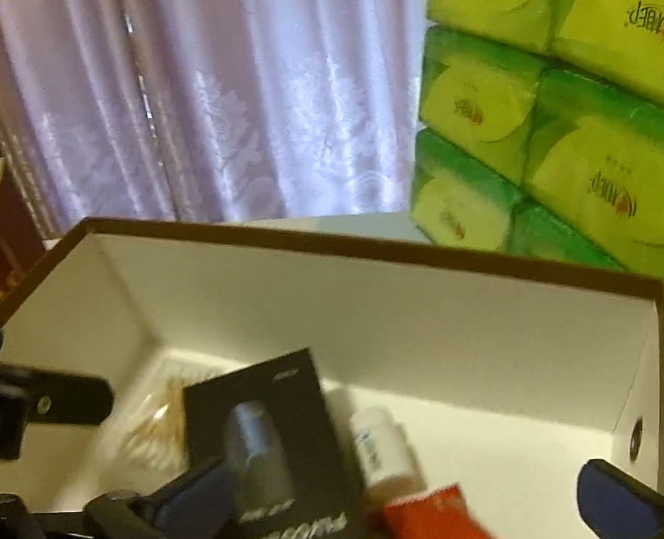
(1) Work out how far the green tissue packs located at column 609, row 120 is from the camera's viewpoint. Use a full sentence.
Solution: The depth of the green tissue packs located at column 609, row 120 is 0.23 meters.
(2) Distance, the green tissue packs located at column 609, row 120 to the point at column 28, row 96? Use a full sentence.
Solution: The actual distance between the green tissue packs located at column 609, row 120 and the point at column 28, row 96 is close to 1.54 meters.
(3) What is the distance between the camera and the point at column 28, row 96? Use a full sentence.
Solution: From where the picture was taken, the point at column 28, row 96 is about 1.32 meters away.
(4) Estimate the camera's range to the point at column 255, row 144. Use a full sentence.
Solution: In this image, the depth of the point at column 255, row 144 is roughly 1.41 meters.
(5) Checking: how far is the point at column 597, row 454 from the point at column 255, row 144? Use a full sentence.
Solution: The real-world distance between the point at column 597, row 454 and the point at column 255, row 144 is approximately 1.27 meters.
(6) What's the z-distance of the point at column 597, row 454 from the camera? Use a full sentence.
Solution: From the lens, the point at column 597, row 454 is about 0.26 meters away.
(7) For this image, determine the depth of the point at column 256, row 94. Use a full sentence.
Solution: The camera sees the point at column 256, row 94 at a depth of 1.33 meters.
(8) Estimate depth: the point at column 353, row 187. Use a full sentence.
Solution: The estimated depth of the point at column 353, row 187 from the camera is 1.43 meters.
